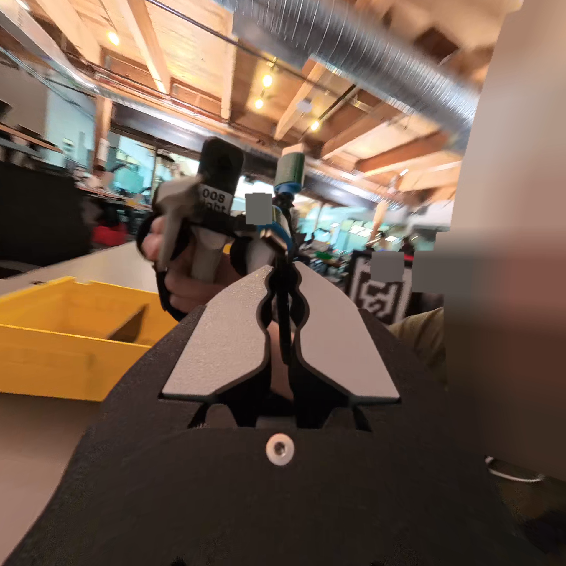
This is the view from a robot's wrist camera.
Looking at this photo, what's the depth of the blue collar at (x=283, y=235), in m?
0.130 metres
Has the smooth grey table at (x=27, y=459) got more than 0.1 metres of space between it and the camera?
yes
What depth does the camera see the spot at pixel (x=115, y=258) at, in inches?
45.0 inches
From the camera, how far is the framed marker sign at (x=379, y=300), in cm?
77.4 centimetres
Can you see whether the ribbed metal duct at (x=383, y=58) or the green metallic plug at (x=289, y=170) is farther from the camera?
the ribbed metal duct
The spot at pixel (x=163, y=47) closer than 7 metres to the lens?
yes
